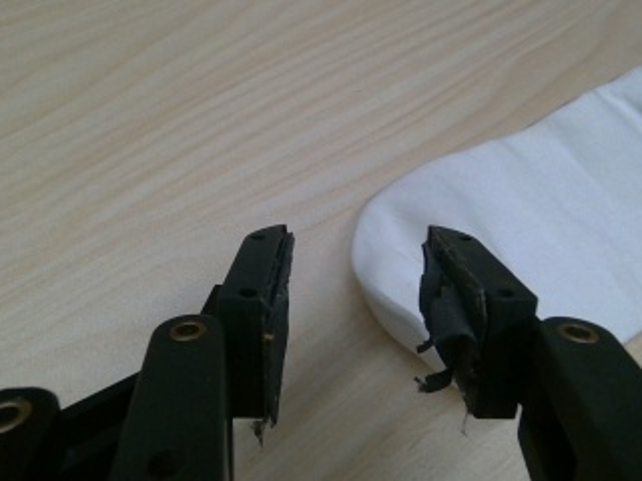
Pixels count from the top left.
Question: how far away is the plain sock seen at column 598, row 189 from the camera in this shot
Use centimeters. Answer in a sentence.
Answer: The scene depth at the plain sock seen at column 598, row 189 is 16.5 cm.

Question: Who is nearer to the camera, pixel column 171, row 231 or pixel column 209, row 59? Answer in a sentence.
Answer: In this photo, of pixel column 171, row 231 and pixel column 209, row 59, the one closer to the camera is pixel column 171, row 231.

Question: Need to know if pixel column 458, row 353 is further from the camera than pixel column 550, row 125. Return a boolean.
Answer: false

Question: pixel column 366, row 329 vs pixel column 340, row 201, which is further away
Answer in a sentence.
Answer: Checking pixel column 366, row 329 against pixel column 340, row 201, the farther from the camera turns out to be pixel column 340, row 201.

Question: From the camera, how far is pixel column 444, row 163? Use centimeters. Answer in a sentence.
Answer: The distance from the camera to pixel column 444, row 163 is 16.5 cm.

